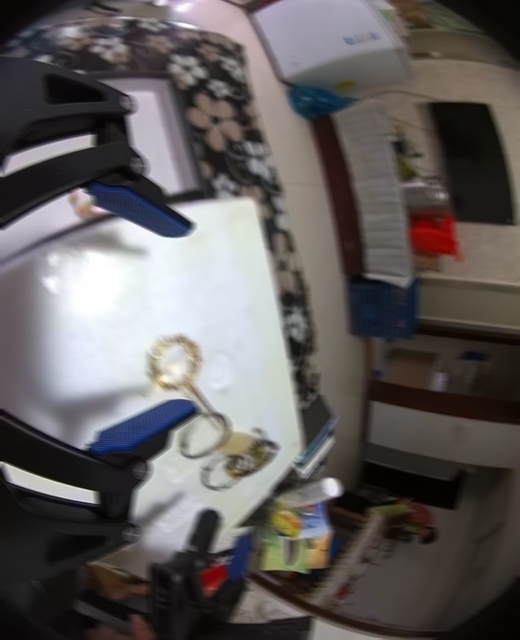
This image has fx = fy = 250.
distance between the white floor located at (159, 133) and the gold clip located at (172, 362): 0.26 metres
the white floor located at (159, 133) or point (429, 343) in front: the white floor located at (159, 133)
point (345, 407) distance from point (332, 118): 2.27 metres
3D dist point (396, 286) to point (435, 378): 1.82 metres
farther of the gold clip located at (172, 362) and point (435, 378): point (435, 378)
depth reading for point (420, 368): 2.54 metres
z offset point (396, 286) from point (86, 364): 1.30 metres
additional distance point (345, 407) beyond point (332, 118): 0.90 metres
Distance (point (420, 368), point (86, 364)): 3.30 metres
